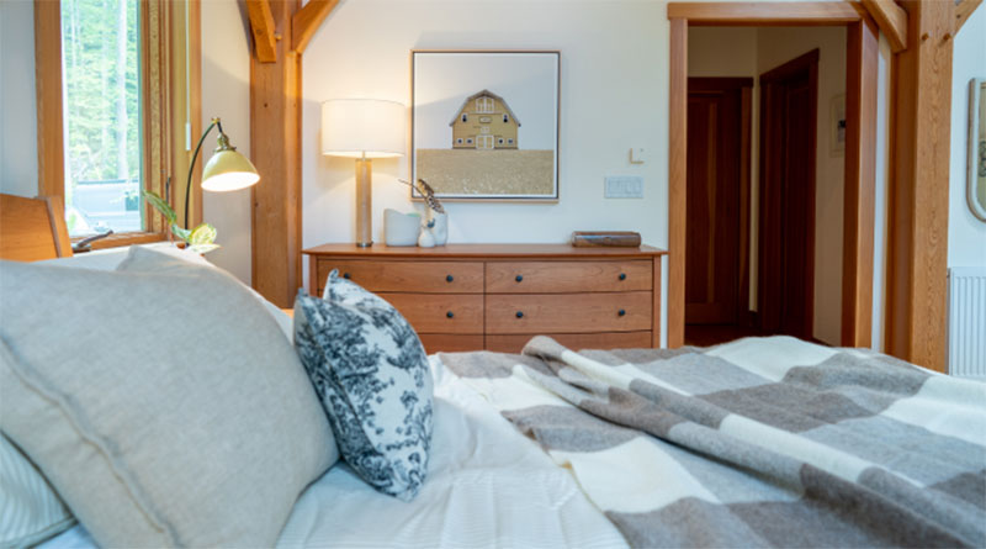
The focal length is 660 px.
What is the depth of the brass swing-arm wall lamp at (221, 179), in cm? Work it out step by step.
Edge pixels: (184, 225), (260, 175)
Physical size ≈ 29.0 cm
Size in the image = √((260 - 184)² + (225 - 175)²) = 91 px
Distance from the camera = focal length × physical size / size in the image = 660 × 29.0 / 91 = 210.3 cm
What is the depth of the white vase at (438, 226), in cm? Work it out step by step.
Edge pixels: (438, 212), (438, 245)
Physical size ≈ 16.2 cm
Size in the image = 245 - 212 = 33 px
Distance from the camera = focal length × physical size / size in the image = 660 × 16.2 / 33 = 324.0 cm
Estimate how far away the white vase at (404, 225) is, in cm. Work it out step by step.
Edge pixels: (383, 227), (420, 227)
Physical size ≈ 18.0 cm
Size in the image = 420 - 383 = 37 px
Distance from the camera = focal length × physical size / size in the image = 660 × 18.0 / 37 = 321.1 cm
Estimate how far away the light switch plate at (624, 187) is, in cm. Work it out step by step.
Edge pixels: (604, 187), (644, 187)
Physical size ≈ 20.6 cm
Size in the image = 644 - 604 = 40 px
Distance from the camera = focal length × physical size / size in the image = 660 × 20.6 / 40 = 339.9 cm
